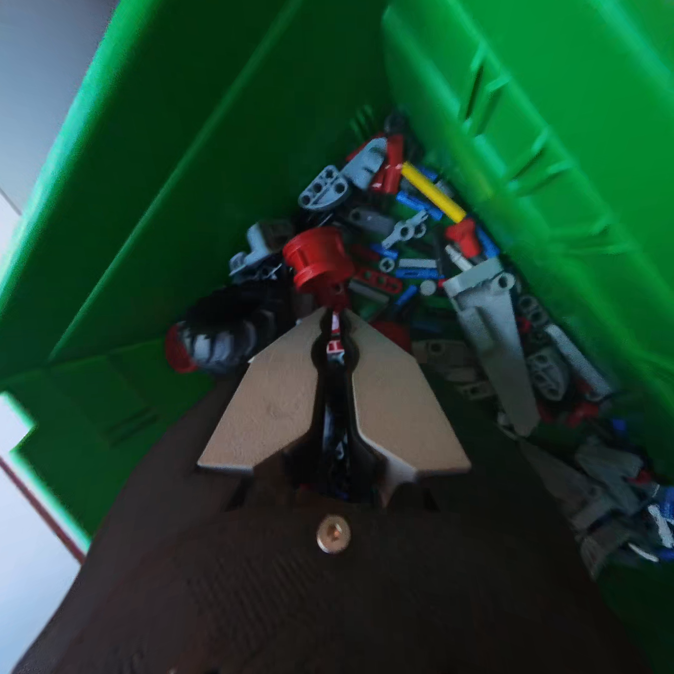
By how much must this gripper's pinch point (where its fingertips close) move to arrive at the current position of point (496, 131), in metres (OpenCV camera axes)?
(0.044, -0.041, -0.075)

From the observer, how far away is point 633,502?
132 mm

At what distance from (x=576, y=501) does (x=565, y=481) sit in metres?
0.011

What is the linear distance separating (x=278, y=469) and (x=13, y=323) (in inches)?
4.47

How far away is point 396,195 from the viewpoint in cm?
13.9

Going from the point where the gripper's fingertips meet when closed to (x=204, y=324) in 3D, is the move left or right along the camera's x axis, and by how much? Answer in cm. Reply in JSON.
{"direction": "left", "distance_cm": 6.0}

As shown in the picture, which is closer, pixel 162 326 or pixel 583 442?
pixel 583 442

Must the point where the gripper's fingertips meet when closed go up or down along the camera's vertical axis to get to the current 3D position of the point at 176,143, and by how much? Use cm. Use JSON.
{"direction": "up", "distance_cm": 4.1}

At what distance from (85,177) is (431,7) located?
0.316 ft

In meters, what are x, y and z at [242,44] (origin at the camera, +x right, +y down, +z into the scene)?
(-0.023, -0.072, 0.070)

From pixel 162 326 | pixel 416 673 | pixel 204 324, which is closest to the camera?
pixel 416 673

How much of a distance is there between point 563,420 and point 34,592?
64.2 cm

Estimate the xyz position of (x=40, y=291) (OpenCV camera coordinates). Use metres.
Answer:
(-0.102, -0.015, 0.097)

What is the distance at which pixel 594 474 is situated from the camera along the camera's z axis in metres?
0.132

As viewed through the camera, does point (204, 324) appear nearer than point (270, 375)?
No

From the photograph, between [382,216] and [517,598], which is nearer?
[517,598]

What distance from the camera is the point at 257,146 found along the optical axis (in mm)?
99

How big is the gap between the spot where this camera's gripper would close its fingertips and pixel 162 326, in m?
0.104

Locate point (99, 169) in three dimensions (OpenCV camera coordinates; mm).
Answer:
(-63, -44, 75)

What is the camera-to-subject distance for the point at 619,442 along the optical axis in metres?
0.131

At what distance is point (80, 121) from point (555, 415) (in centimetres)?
19.8

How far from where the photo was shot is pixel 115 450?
0.451 ft

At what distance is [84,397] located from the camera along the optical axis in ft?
0.457

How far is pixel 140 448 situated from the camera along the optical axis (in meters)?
0.147

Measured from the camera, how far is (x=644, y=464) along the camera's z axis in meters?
0.131

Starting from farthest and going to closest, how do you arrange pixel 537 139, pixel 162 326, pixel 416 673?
pixel 162 326 → pixel 537 139 → pixel 416 673

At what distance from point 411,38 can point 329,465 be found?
0.187 meters
